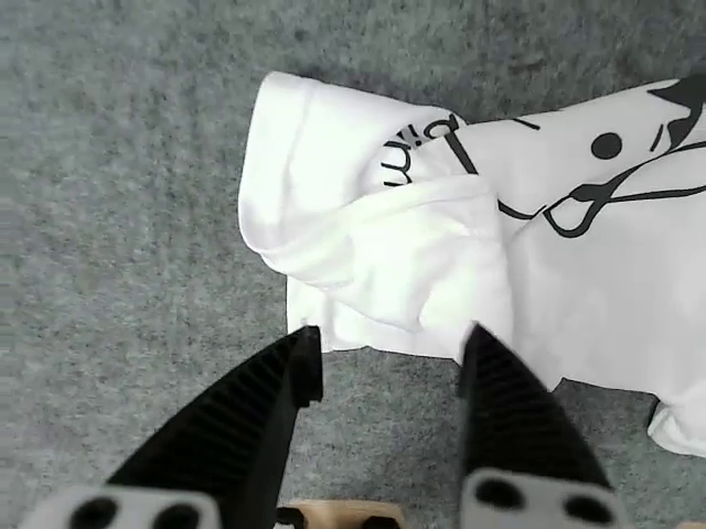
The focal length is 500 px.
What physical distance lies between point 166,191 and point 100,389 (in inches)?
4.40

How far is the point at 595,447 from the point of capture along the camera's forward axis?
262 millimetres

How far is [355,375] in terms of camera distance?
0.243m

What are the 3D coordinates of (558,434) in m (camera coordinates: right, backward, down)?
(0.039, -0.089, 0.031)

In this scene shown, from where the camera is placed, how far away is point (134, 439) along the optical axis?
0.262 m

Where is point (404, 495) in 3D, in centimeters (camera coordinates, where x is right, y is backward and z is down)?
(3.5, -27.6, 12.9)

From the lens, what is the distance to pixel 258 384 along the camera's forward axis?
0.107m

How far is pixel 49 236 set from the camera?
214 millimetres

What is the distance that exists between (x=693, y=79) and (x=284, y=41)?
0.485 ft

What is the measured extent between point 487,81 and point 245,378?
143 mm

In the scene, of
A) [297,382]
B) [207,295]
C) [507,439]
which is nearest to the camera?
[507,439]

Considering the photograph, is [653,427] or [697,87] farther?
[653,427]

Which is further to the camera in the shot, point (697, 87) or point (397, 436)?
point (397, 436)

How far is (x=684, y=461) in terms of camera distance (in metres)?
0.267

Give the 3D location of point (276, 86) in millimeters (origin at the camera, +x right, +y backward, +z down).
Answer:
(-22, -176, -60)

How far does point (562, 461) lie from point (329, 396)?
17.4 centimetres

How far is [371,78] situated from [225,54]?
2.13 inches

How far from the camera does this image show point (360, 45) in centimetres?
18.3

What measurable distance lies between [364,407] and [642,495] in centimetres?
16.7

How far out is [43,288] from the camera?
22.4 centimetres

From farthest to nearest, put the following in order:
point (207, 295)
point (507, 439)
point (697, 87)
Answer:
point (207, 295) → point (697, 87) → point (507, 439)

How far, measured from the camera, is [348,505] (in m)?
0.280

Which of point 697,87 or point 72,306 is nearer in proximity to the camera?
point 697,87
